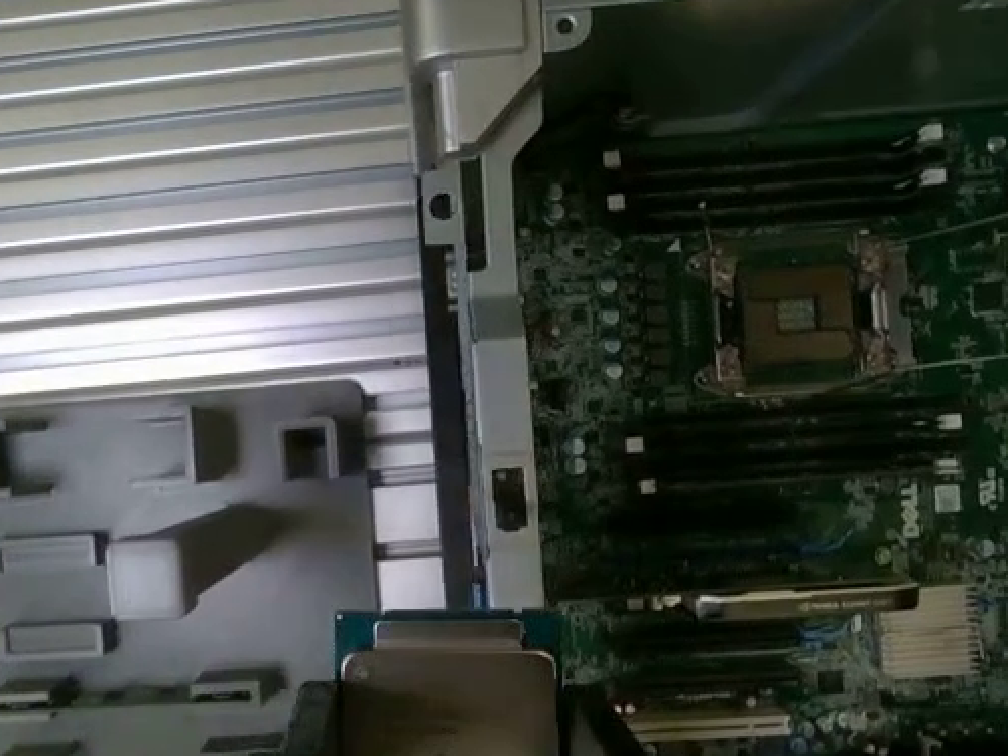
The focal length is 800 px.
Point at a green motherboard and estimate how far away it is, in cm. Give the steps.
Location: (785, 331)
Edges: (773, 132), (820, 754)
Size in the image = sqrt((820 - 773)**2 + (754 - 132)**2) = 624 px
True size ~ 30.6 cm
Depth = focal length * true size / size in the image = 800 * 30.6 / 624 = 39.2 cm
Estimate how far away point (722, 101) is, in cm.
36.2
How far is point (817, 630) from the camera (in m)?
0.39
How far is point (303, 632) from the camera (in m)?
0.41
